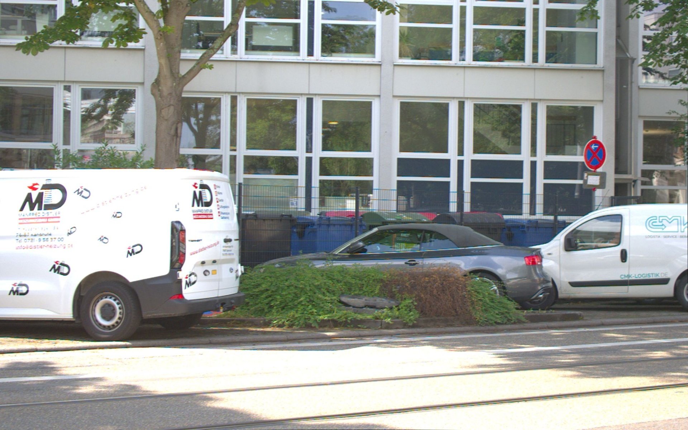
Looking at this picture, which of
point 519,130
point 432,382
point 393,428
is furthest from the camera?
point 519,130

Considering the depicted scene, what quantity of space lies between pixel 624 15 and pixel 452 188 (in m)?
5.93

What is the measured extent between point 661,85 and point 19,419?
28.6m

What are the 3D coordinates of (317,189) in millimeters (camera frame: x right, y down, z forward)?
(-572, -504, 29380)

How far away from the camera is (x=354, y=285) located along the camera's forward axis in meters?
16.4

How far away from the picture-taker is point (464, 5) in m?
34.1

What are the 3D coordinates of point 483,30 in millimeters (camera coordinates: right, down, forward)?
(3423, -4318, 29668)

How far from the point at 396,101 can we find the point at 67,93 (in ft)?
25.3

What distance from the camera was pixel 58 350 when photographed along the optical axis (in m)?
12.2

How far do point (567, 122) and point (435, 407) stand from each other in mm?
26482

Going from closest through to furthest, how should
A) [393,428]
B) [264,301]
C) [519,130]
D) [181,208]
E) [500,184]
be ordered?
1. [393,428]
2. [181,208]
3. [264,301]
4. [500,184]
5. [519,130]

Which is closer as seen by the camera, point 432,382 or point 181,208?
point 432,382

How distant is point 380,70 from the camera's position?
96.5ft

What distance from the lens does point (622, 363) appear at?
11.4 meters

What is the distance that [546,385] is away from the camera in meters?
9.97

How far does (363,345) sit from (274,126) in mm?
21549

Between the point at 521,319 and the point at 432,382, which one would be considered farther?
the point at 521,319

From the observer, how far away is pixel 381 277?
648 inches

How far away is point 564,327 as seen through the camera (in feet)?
51.1

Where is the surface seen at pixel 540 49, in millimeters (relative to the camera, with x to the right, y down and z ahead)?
(4814, -3879, 29770)

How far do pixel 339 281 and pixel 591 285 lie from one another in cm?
512

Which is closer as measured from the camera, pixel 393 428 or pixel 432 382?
pixel 393 428

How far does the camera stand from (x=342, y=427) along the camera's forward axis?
25.6 ft
